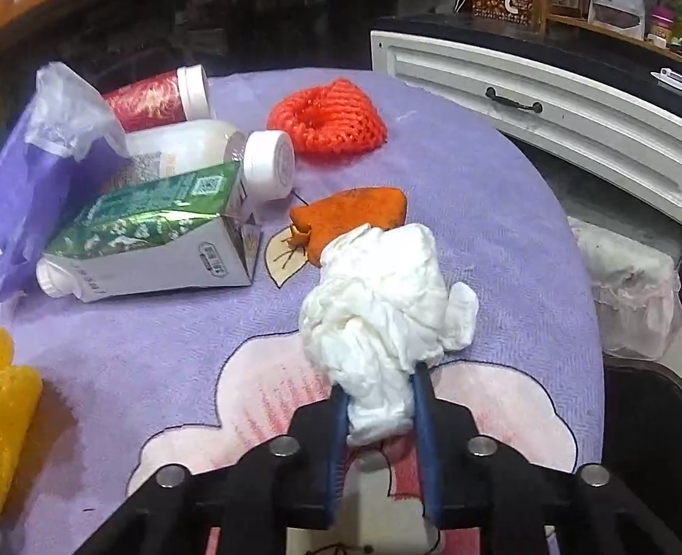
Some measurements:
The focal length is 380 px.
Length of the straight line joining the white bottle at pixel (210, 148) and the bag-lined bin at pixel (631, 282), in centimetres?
58.0
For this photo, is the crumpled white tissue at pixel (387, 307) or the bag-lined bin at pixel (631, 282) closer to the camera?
crumpled white tissue
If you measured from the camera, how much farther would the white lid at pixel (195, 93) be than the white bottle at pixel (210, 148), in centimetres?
5.3
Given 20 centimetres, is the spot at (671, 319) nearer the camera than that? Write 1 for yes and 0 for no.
0
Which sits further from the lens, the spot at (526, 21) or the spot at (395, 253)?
spot at (526, 21)
